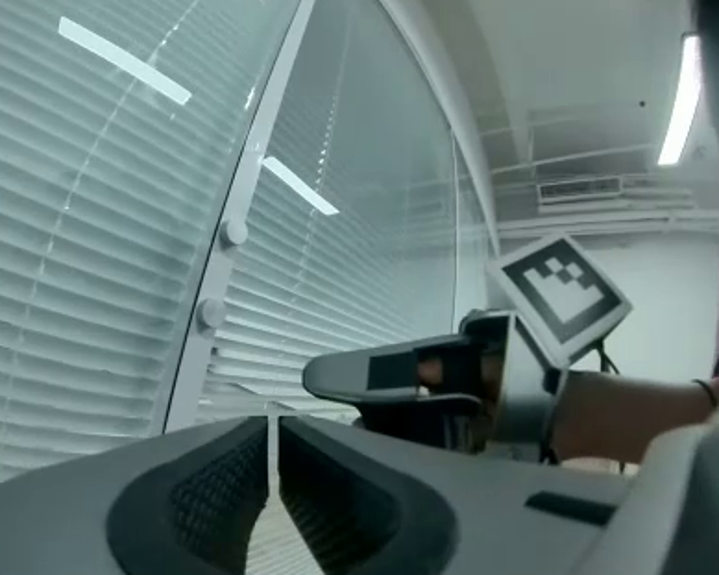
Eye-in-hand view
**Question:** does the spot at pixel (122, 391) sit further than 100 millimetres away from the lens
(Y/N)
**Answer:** Y.

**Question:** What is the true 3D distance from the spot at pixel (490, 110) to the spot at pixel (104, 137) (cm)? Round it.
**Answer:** About 394 centimetres.

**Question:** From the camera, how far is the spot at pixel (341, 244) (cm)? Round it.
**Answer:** About 59 centimetres from the camera.

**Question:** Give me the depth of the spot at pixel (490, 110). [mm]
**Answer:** 3052 millimetres.

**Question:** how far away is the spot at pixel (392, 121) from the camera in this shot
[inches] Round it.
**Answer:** It's 36 inches away.

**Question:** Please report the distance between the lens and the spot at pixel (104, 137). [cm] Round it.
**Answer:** Estimated at 19 centimetres.

